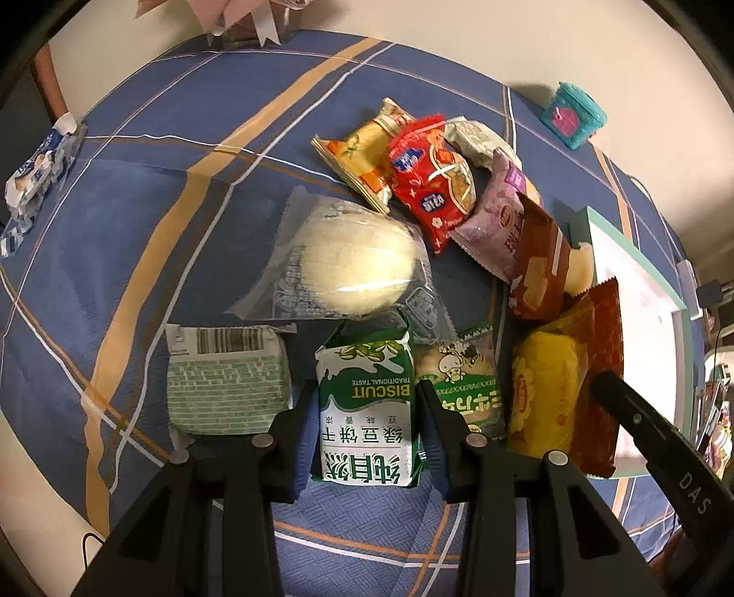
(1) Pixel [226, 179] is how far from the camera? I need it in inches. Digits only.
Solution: 6.7
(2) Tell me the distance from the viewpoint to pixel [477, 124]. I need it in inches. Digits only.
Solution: 8.4
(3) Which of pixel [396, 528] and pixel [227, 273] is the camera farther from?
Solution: pixel [227, 273]
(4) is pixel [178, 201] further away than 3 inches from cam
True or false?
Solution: True
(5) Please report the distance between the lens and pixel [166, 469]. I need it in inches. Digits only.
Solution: 2.2
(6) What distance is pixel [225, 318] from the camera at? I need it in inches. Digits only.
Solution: 5.7
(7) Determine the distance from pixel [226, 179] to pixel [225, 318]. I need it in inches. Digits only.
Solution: 4.2
